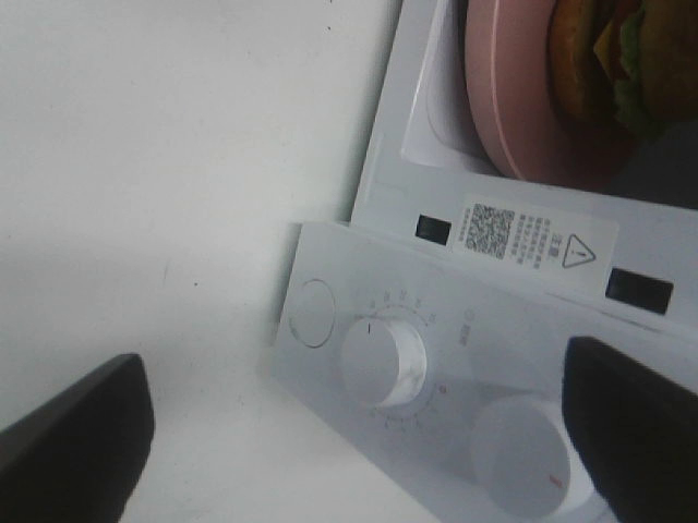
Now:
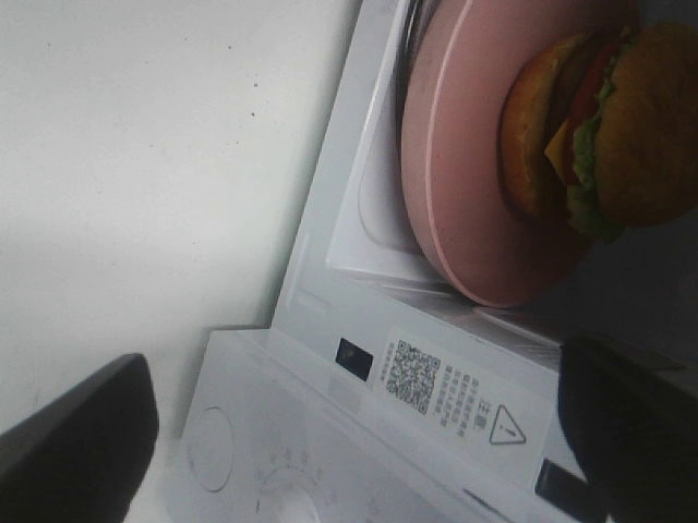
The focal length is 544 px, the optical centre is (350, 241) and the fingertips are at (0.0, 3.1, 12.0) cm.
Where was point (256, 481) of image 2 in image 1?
[360, 321]
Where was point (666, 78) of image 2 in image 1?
out of view
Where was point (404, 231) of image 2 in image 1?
[464, 136]
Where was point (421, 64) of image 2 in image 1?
out of view
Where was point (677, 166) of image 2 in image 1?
out of view
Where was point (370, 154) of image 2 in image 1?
[435, 59]
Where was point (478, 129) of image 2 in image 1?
[530, 36]
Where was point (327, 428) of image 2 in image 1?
[423, 265]
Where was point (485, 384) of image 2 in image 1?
[557, 221]
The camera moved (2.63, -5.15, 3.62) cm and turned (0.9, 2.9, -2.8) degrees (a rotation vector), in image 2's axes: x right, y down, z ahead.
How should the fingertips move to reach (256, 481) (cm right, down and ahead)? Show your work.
Match in image 1: (360, 321)
Lens distortion: small
Without the rotation = (360, 321) rotated by (-0.9, -2.9, 2.8) degrees = (328, 330)
Shift in y = 330 - 481 = -151 px
Pixels from centre = 330 - 241 = 89 px
Depth = (focal length * move down - pixels from centre * move ahead) / shift = (544 * (-5.15) - 89 * 3.62) / (-151) = (-2801.6 - 322.18) / (-151) = -3123.78 / (-151) = 20.7 cm
Right of the camera ≈ -3.5 cm
Down from the camera ≈ 9.0 cm
From the fingertips = (right, down, depth) - fingertips = (-3.5, 9.0, 20.7) - (0.0, 3.1, 12.0) = (-3.5, 5.9, 8.7) cm
Between the fingers? no
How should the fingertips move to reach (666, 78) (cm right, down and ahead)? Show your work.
Match in image 1: out of view, so can't triangulate
Estimated depth ≈ 25.4 cm
Right of the camera ≈ 14.6 cm
Down from the camera ≈ -7.5 cm
From the fingertips = (right, down, depth) - fingertips = (14.6, -7.5, 25.4) - (0.0, 3.1, 12.0) = (14.6, -10.6, 13.4) cm
Between the fingers? no
